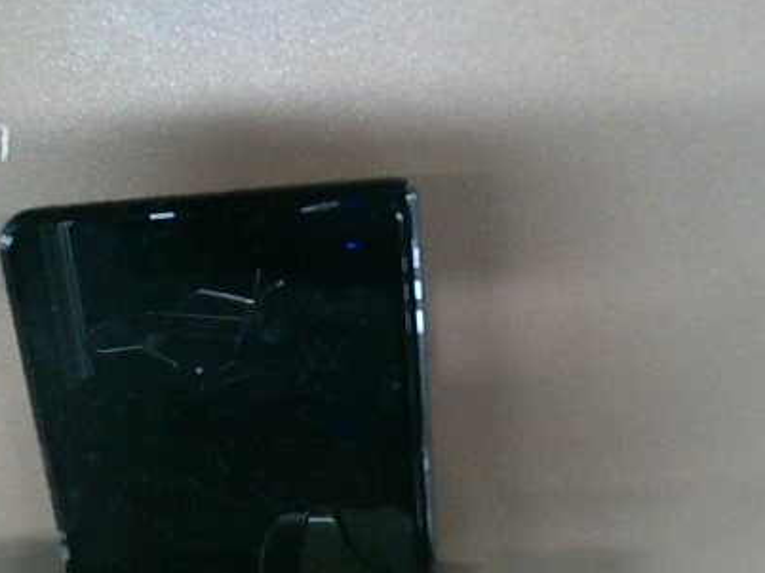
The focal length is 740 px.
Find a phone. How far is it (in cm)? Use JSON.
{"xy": [223, 343], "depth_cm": 12.2}
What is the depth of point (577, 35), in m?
0.12
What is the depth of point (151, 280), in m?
0.12
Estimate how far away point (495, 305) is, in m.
0.13
